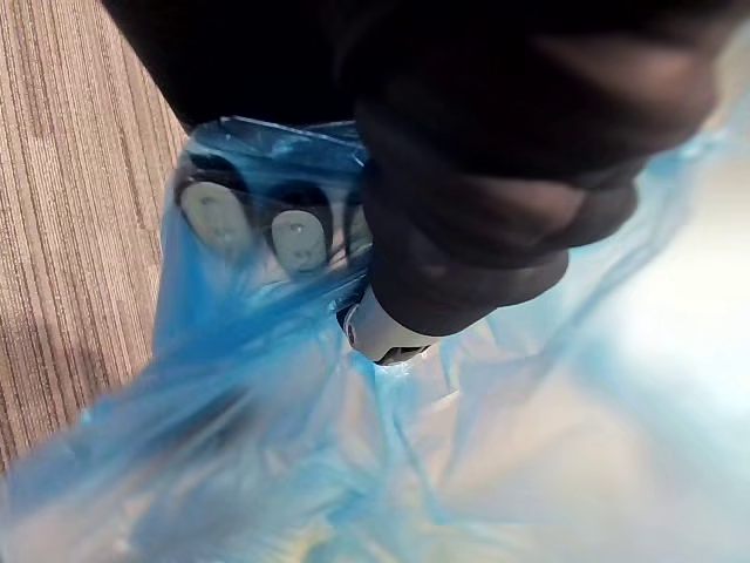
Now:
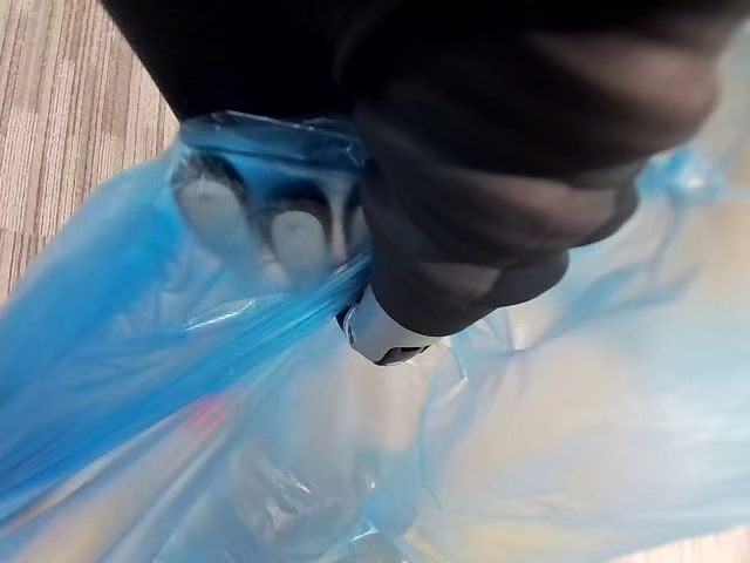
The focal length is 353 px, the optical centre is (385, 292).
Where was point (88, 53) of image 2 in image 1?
out of view
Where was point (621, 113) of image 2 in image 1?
on the gripper
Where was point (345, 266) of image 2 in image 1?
moved
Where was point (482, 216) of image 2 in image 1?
on the gripper
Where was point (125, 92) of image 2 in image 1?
out of view
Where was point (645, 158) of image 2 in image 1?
on the gripper
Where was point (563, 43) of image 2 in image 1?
on the gripper
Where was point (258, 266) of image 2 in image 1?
moved
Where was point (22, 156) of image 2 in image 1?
out of view
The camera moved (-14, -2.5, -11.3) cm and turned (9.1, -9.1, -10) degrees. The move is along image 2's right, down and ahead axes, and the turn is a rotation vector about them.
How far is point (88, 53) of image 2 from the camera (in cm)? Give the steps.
In image 1: out of view, so can't triangulate
Estimated depth ≈ 49.0 cm
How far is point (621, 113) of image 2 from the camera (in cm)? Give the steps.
In image 1: it moves with the camera, so can't triangulate
Estimated depth ≈ 6.3 cm
